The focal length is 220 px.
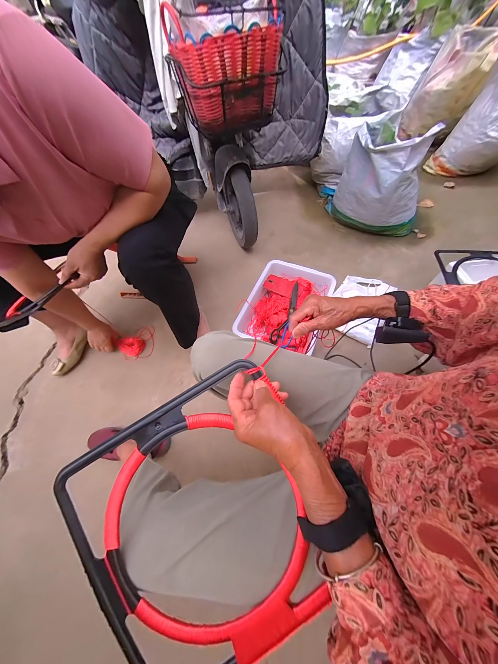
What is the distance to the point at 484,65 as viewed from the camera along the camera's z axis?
120.4cm

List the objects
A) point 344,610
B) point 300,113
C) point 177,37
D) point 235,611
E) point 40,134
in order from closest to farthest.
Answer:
point 344,610 < point 235,611 < point 40,134 < point 177,37 < point 300,113

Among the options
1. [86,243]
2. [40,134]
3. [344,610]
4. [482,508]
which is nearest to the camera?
[482,508]

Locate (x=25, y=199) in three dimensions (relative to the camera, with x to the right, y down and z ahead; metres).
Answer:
(-0.406, -0.241, 0.392)

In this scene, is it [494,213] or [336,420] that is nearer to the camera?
[336,420]

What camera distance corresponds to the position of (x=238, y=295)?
1044mm

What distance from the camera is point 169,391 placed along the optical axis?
0.83 m

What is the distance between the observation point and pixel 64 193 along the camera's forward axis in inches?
15.67

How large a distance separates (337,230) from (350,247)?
0.441 feet

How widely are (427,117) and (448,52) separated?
27.9cm

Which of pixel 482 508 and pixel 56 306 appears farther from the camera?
pixel 56 306

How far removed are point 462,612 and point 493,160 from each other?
2013mm

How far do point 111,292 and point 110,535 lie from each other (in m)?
1.00

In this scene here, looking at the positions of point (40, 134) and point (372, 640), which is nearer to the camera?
point (372, 640)

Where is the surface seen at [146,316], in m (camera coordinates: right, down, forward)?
(-0.527, -0.077, 1.106)

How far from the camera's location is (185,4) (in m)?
0.48

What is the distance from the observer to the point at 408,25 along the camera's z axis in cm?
153.5

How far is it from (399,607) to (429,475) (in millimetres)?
112

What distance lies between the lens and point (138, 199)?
0.47 meters

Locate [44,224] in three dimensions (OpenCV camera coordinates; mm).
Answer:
(-431, -226, 456)

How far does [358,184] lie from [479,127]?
0.81 m

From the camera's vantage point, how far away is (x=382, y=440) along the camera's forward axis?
27.1cm

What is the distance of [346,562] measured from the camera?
0.660 ft
